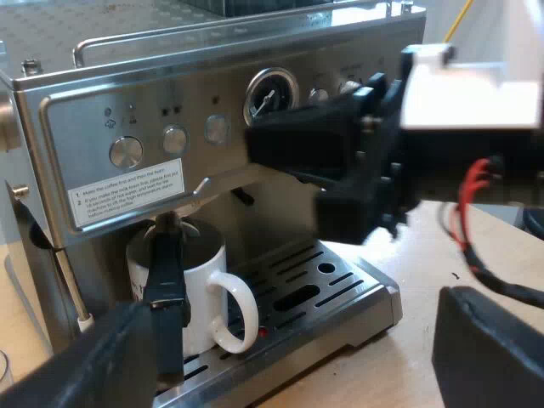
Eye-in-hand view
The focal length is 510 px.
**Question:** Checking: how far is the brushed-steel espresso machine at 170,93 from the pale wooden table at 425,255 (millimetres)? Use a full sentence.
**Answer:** From the brushed-steel espresso machine at 170,93 to the pale wooden table at 425,255 it is 473 millimetres.

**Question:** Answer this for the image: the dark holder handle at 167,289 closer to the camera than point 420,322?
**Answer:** Yes

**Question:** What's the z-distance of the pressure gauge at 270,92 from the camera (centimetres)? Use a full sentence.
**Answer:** The pressure gauge at 270,92 is at a depth of 34.3 centimetres.

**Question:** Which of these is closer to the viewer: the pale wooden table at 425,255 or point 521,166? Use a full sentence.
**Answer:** In the depth comparison of the pale wooden table at 425,255 and point 521,166, the closer one is point 521,166.

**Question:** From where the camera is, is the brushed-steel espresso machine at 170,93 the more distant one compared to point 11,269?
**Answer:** No

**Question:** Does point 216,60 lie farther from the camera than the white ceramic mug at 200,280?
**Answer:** No

